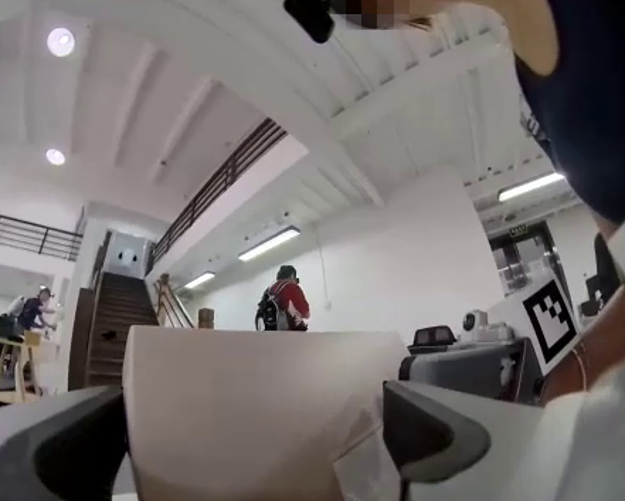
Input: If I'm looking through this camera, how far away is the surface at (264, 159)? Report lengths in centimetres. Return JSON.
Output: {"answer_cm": 236.0}
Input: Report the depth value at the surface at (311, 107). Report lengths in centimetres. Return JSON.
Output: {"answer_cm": 170.2}
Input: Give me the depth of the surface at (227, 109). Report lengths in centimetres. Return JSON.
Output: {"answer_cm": 482.2}
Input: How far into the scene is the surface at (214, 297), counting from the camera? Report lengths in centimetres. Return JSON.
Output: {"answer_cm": 464.7}
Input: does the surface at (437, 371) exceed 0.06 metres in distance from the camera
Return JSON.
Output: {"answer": true}
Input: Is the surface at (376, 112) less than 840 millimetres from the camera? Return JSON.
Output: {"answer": false}
